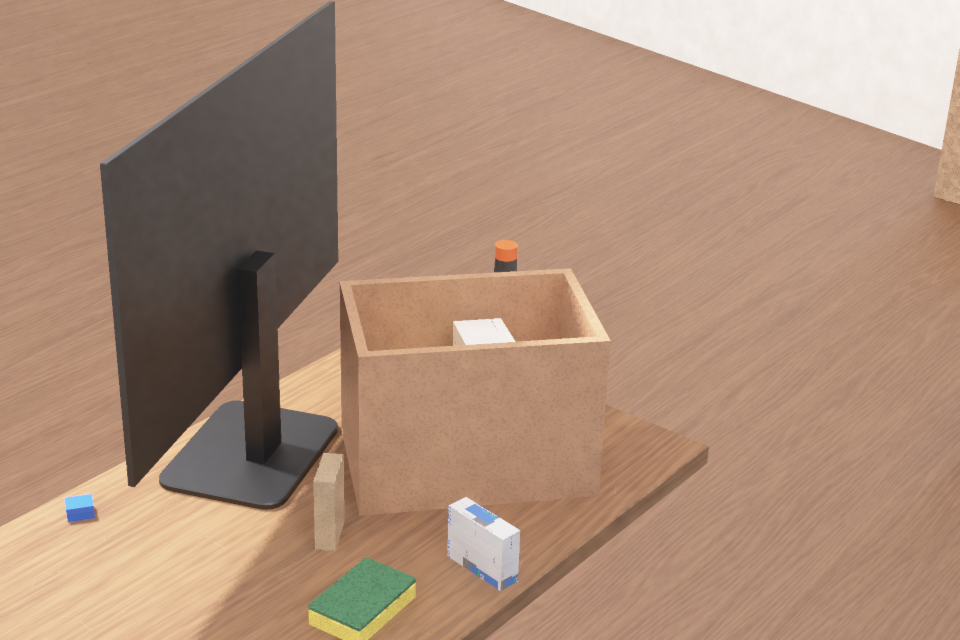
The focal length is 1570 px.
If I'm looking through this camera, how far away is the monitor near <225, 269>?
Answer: Approx. 184 cm.
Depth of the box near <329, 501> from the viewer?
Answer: Approx. 181 cm.
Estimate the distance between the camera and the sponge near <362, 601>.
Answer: Approx. 172 cm.
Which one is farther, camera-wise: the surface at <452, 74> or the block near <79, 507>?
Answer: The surface at <452, 74>.
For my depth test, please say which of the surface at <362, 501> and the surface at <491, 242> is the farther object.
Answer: The surface at <491, 242>.
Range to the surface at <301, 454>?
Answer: Approx. 201 cm.
